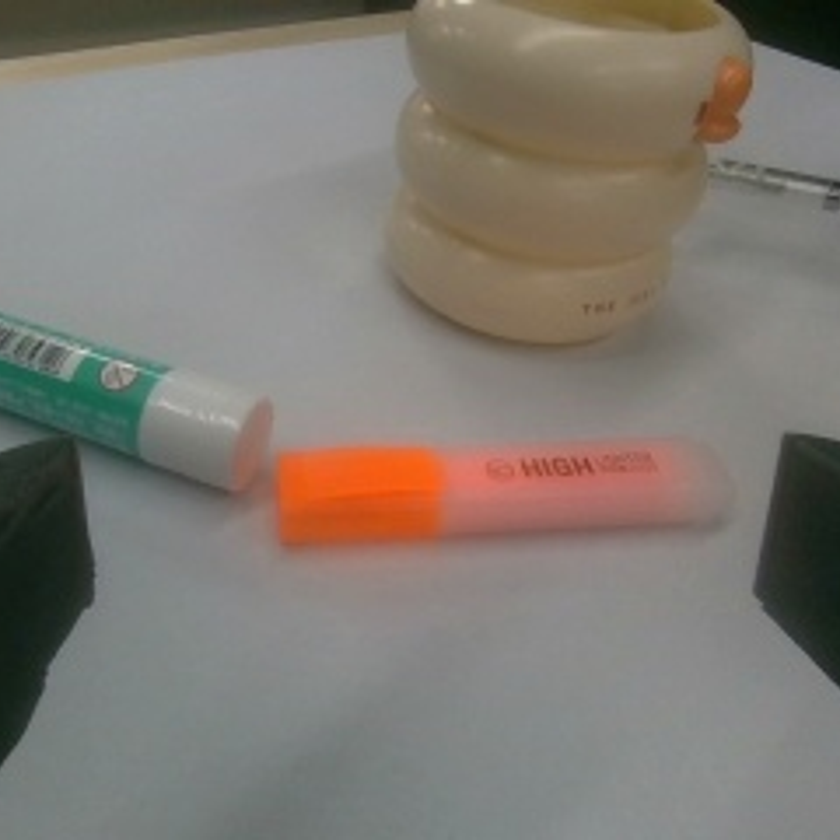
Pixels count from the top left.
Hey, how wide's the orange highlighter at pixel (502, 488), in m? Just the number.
0.021
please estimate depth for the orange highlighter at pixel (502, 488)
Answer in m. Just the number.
0.187
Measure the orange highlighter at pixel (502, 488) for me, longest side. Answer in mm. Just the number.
115
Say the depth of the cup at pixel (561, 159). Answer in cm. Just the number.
21.1
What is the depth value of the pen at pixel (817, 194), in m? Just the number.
0.294
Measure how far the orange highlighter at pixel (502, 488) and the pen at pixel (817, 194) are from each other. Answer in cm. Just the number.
20.8
